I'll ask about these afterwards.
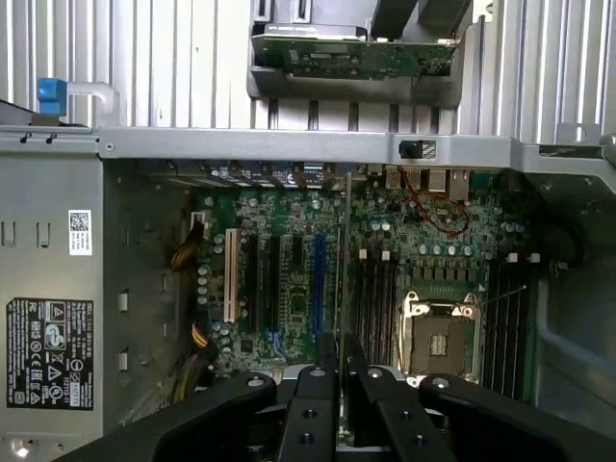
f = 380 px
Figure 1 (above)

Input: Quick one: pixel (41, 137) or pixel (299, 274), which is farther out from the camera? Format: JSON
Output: {"answer": "pixel (299, 274)"}
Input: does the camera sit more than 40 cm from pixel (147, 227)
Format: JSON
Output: {"answer": false}
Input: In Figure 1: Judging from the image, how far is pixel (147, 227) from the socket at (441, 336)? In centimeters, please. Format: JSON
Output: {"answer_cm": 27.6}
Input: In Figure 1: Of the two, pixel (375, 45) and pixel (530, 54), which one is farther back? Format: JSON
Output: {"answer": "pixel (530, 54)"}
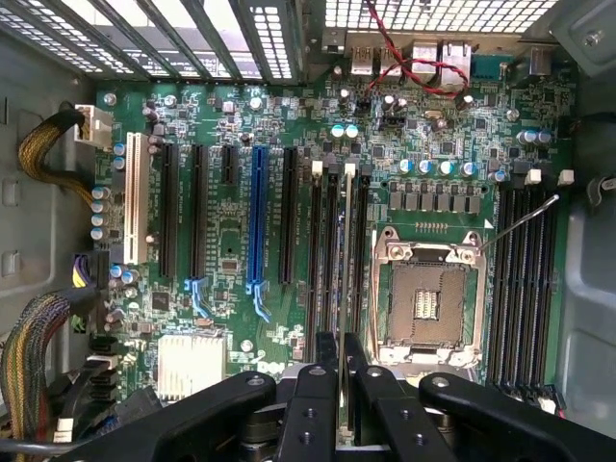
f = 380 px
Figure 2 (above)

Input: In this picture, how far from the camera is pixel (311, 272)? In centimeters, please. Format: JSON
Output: {"answer_cm": 25.6}
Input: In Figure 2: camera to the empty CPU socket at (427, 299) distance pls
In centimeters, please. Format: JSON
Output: {"answer_cm": 25.5}
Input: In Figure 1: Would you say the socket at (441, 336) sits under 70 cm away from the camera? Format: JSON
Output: {"answer": true}
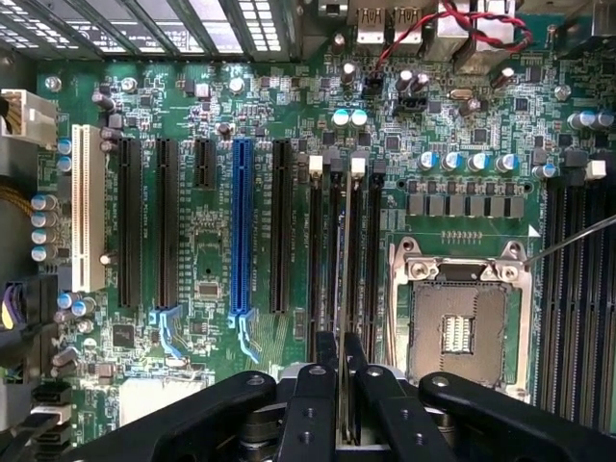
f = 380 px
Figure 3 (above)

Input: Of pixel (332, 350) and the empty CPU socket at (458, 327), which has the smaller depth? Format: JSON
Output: {"answer": "pixel (332, 350)"}
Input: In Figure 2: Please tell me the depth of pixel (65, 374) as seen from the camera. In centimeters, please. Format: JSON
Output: {"answer_cm": 26.1}
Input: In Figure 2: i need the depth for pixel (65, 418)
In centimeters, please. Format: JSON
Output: {"answer_cm": 21.9}
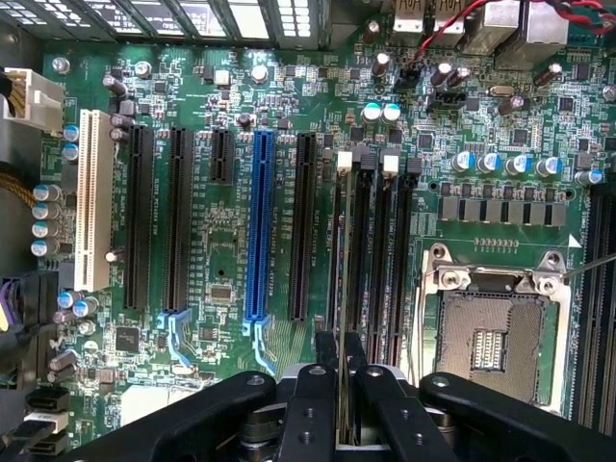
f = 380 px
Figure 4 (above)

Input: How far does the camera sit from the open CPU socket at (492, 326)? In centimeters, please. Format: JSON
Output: {"answer_cm": 18.5}
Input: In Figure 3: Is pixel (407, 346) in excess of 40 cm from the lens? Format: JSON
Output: {"answer": false}
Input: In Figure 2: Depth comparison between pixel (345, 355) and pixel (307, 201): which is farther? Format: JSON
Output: {"answer": "pixel (307, 201)"}
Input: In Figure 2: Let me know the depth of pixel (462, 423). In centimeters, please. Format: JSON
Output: {"answer_cm": 9.6}
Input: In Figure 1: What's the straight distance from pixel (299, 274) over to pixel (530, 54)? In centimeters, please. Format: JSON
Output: {"answer_cm": 31.1}
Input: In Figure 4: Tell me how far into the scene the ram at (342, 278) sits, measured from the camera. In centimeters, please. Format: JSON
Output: {"answer_cm": 18.3}
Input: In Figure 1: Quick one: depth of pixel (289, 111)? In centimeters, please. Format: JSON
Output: {"answer_cm": 37.2}
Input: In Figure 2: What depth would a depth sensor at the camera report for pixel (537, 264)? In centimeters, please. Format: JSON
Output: {"answer_cm": 25.0}
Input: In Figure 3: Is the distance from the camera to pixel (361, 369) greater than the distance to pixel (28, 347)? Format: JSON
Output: {"answer": false}
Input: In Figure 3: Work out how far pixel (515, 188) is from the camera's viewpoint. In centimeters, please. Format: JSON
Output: {"answer_cm": 19.8}
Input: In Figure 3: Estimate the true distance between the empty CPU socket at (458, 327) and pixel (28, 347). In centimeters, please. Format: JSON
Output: {"answer_cm": 20.5}
